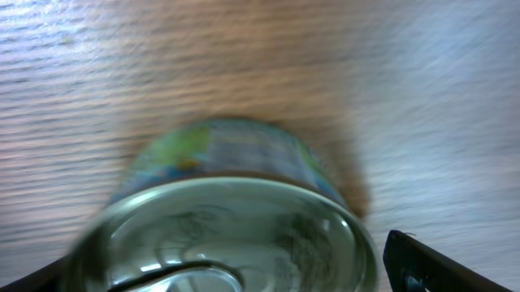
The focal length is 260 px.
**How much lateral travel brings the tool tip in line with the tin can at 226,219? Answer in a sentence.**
It's 0.9 centimetres left.

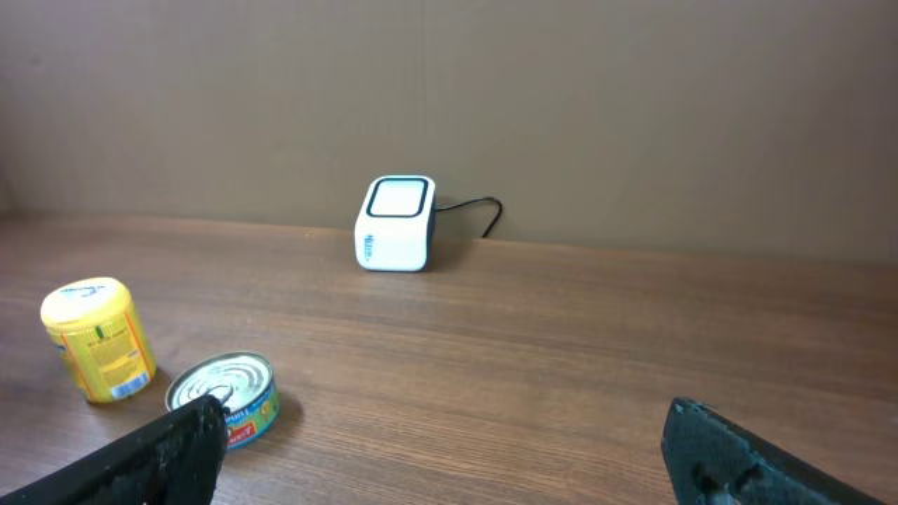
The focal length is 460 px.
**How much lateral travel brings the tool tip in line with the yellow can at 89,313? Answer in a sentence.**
It's 26.7 centimetres left.

